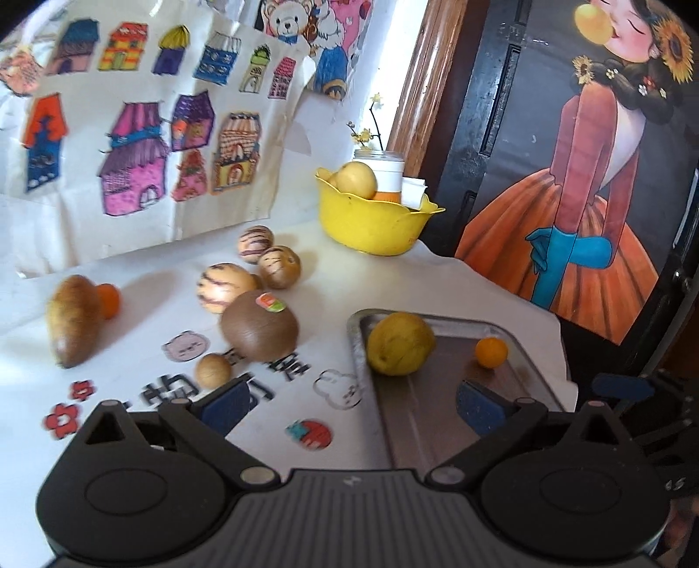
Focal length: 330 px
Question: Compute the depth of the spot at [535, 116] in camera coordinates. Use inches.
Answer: 23.2

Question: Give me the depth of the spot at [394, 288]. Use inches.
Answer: 16.9

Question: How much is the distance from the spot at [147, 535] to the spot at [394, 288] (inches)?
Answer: 16.1

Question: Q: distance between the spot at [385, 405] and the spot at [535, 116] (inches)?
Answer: 29.7

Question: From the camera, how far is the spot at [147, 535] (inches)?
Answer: 1.4

